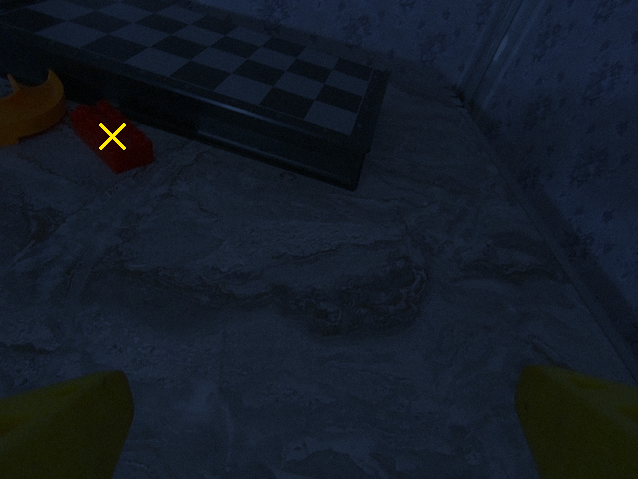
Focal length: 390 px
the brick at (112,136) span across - 35 mm
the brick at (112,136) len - 69 mm
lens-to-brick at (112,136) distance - 278 mm
